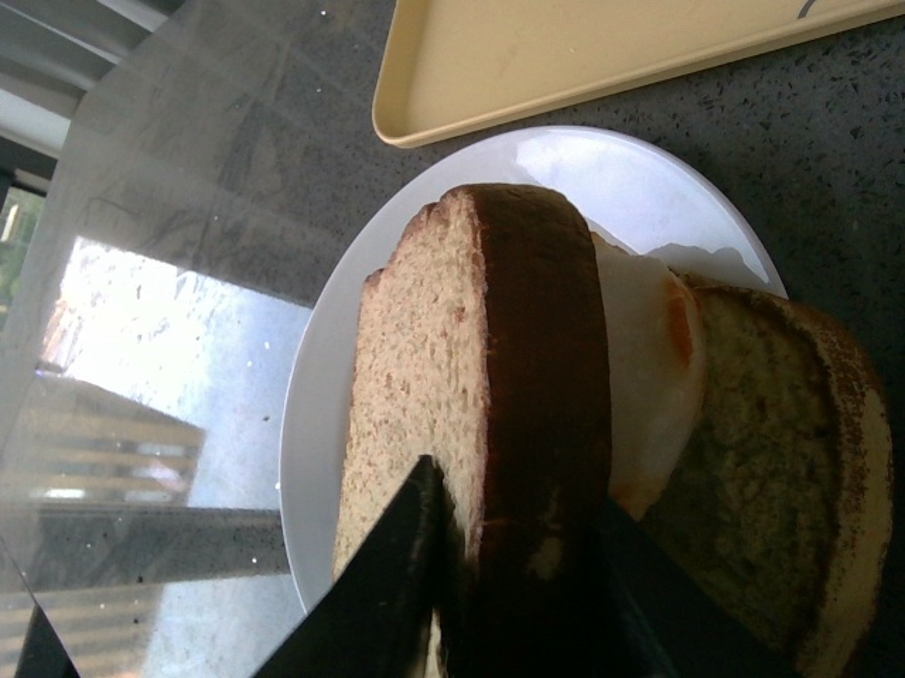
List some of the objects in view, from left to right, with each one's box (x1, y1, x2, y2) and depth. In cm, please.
white plate: [280, 127, 785, 610]; 15.8 cm
beige plastic tray: [373, 0, 905, 147]; 27.9 cm

